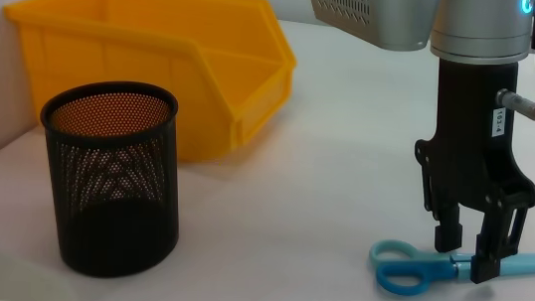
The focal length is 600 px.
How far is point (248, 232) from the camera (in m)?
0.45
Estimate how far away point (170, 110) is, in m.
0.40
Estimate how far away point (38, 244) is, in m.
0.42
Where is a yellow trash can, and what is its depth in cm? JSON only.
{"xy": [145, 55], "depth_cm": 48.5}
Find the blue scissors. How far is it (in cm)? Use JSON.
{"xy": [408, 271], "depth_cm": 40.7}
